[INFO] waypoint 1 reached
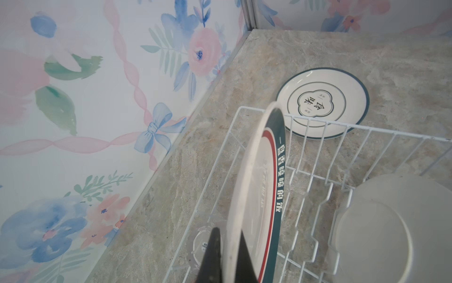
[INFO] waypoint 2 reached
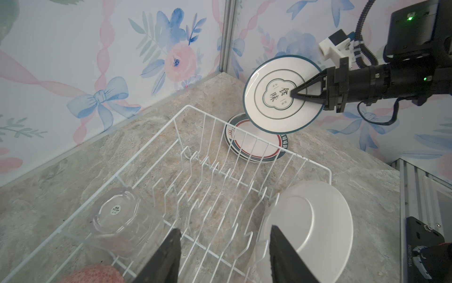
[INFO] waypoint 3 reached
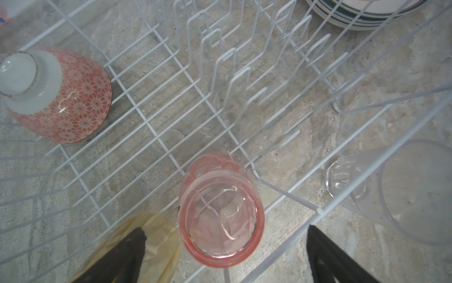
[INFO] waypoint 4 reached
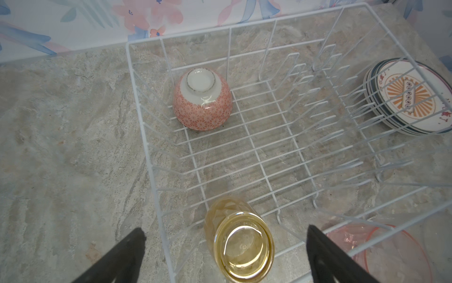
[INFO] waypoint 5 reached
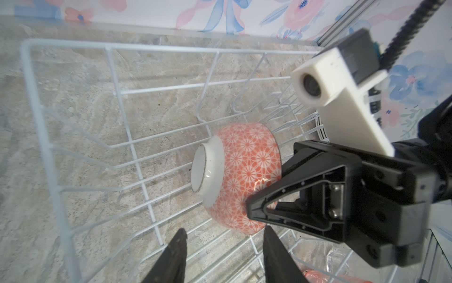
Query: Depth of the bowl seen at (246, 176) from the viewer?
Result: Somewhere near 13.2 cm.
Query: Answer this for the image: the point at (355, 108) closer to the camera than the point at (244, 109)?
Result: yes
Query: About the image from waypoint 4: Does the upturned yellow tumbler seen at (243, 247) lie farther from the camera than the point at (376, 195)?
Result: no
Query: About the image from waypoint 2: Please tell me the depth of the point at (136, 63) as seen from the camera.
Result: Its depth is about 43.5 cm.
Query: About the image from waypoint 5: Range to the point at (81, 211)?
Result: Depth: 18.1 cm.
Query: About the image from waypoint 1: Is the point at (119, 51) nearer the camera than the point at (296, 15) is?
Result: yes
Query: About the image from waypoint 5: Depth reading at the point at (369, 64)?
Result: 10.9 cm, roughly.
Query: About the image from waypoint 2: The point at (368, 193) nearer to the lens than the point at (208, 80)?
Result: yes
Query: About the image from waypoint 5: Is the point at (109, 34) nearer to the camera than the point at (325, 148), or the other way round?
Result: Looks like the point at (325, 148).
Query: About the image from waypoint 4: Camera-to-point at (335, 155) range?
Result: 32.7 cm, roughly.
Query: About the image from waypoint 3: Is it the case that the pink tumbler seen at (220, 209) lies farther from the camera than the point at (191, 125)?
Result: no
